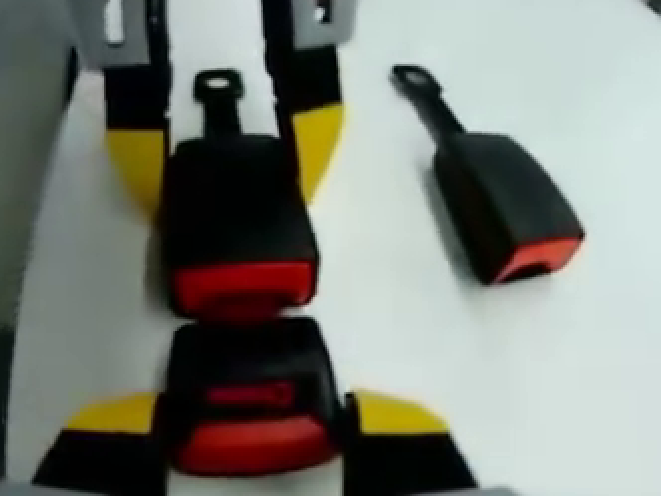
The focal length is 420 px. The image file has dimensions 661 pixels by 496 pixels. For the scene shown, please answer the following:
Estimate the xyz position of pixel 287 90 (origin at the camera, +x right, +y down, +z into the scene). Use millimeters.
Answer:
(-14, -55, 141)

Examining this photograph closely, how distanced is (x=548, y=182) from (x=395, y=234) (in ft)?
0.251

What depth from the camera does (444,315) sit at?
161 millimetres

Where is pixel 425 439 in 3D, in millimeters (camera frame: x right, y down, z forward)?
(23, 43, 88)

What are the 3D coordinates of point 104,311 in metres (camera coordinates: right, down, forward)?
(-0.079, 0.024, 0.134)

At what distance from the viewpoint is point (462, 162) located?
177mm

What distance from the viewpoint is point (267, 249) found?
12.7 centimetres

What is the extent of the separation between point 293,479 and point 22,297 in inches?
4.64

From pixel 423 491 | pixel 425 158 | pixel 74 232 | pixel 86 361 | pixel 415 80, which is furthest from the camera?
pixel 415 80

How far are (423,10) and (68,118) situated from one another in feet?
0.997

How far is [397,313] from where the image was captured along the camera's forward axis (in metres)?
0.158

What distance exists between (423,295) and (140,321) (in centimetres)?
10.7

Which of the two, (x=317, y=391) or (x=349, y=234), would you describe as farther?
(x=349, y=234)

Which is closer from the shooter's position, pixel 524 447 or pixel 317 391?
pixel 317 391

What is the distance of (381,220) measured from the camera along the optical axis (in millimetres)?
182

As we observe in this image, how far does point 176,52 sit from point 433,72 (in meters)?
0.170

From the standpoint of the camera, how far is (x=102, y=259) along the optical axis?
145 millimetres

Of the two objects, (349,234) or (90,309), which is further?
(349,234)

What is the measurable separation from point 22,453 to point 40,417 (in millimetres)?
15

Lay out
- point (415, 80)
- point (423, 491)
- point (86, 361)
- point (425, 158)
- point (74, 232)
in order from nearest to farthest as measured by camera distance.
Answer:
point (423, 491) → point (86, 361) → point (74, 232) → point (425, 158) → point (415, 80)

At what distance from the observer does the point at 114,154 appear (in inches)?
5.27

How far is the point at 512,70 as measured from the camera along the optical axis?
0.965 feet

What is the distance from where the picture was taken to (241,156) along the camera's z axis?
0.155 meters
